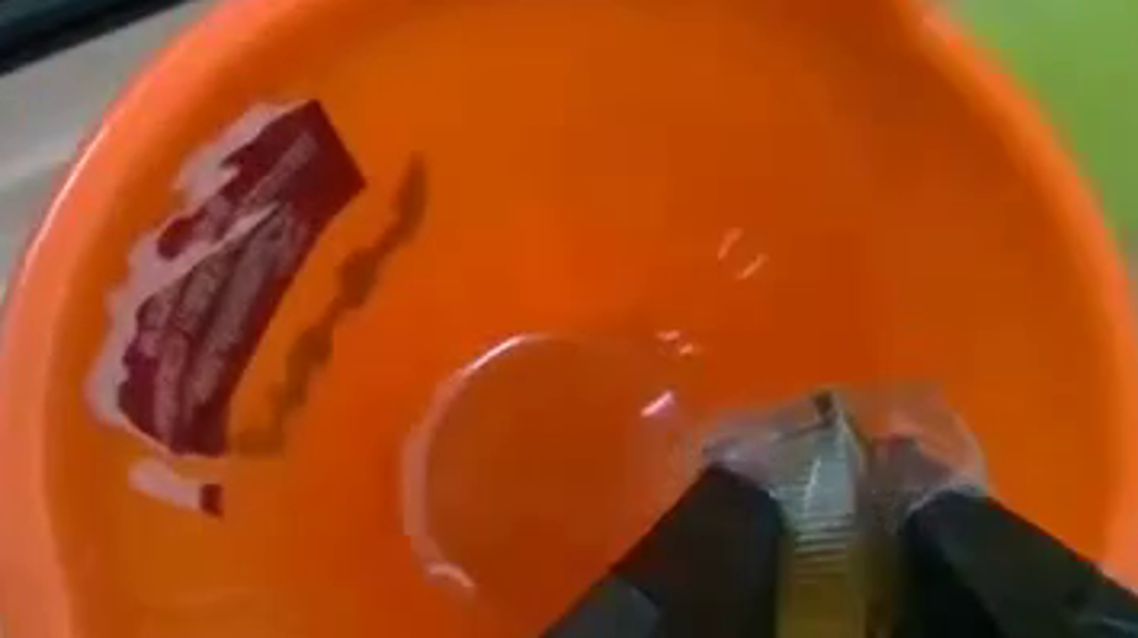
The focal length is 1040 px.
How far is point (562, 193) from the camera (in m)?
0.23
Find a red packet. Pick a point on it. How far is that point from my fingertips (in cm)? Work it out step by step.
Where the fingertips would meet: pixel (823, 483), depth ≈ 11.0 cm
Red packet: pixel (222, 277), depth ≈ 17.2 cm
Forward = object depth − fingertip depth = 17.2 − 11.0 = 6.2 cm
Right of the fingertips ≈ -9.4 cm
Down from the fingertips ≈ -2.3 cm
Distance = √(forward² + right² + down²) = √(6.2² + (-9.4)² + (-2.3)²) = 11.5 cm
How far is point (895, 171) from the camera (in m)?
0.19
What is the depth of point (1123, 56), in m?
0.24
